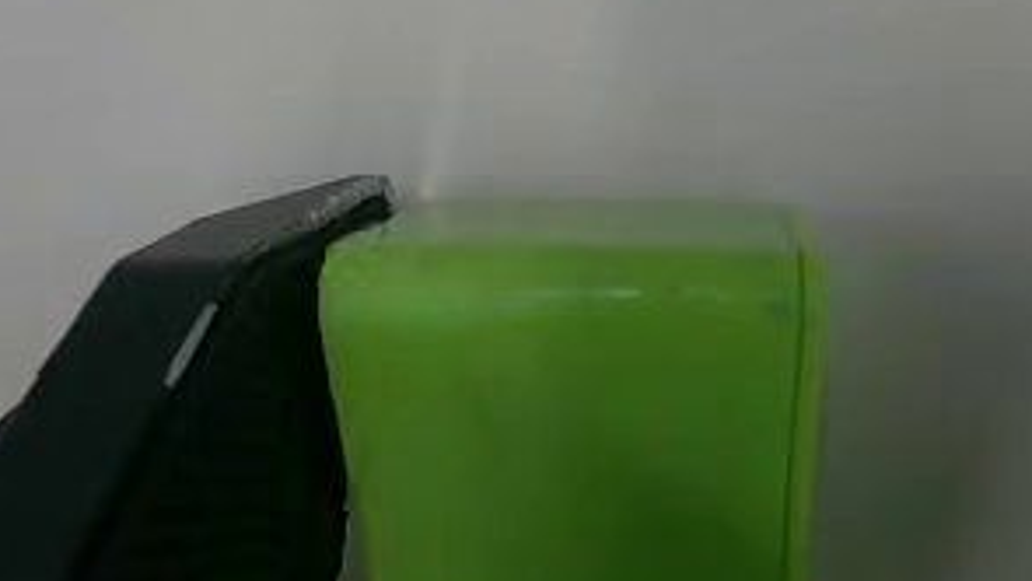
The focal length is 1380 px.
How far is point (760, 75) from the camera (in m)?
0.12
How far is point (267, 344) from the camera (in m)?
0.08
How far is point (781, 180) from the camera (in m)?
0.12
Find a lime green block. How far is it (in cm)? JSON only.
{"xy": [571, 383], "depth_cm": 7.8}
